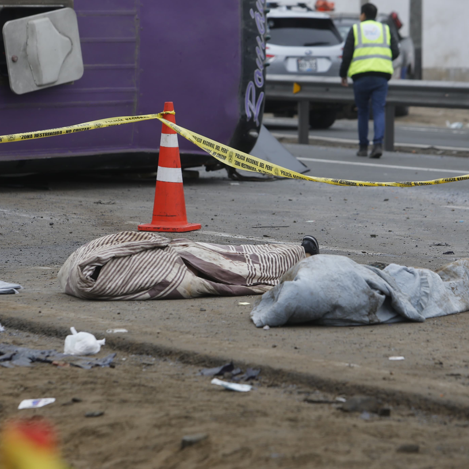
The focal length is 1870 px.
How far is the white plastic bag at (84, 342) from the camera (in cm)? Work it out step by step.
Opposite edges: (64, 340), (105, 340)
Real size: about 17.1 cm
Size in the image = 105 - 64 = 41 px
Depth = focal length * real size / size in the image = 1870 * 17.1 / 41 = 779.9 cm
